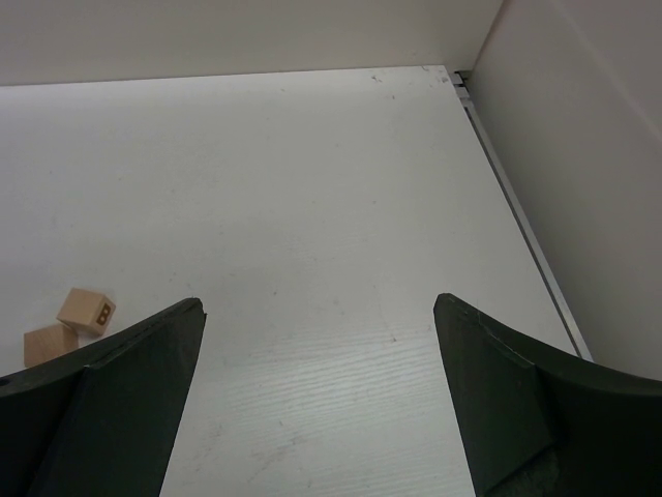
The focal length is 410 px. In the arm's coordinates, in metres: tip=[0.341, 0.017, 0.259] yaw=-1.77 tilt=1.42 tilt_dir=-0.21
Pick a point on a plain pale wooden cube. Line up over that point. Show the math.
Plain pale wooden cube: pixel (86, 311)
Where the gripper would land: (308, 417)
Offset right in the image ~ -0.194 m
Offset up in the image ~ 0.078 m
Image right, in the arm's axes = (cos(yaw), sin(yaw)) = (cos(-1.77), sin(-1.77)) = (-0.198, -0.980)
Image up, in the arm's axes = (-sin(yaw), cos(yaw)) = (0.980, -0.198)
Move = offset right * image right + offset up * image up = -0.194 * (-0.198, -0.980) + 0.078 * (0.980, -0.198) = (0.115, 0.175) m
Goal = tip + move = (0.341, 0.017) + (0.115, 0.175) = (0.456, 0.192) m
Length of the move = sqrt(0.115**2 + 0.175**2) = 0.209 m
Already lined up (within 0.02 m)? 0.209 >= 0.02, so no
